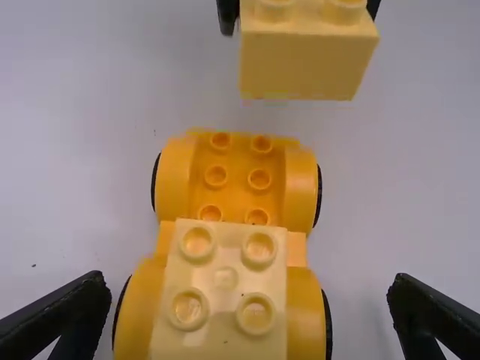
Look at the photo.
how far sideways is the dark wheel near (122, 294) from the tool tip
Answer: 36 millimetres left
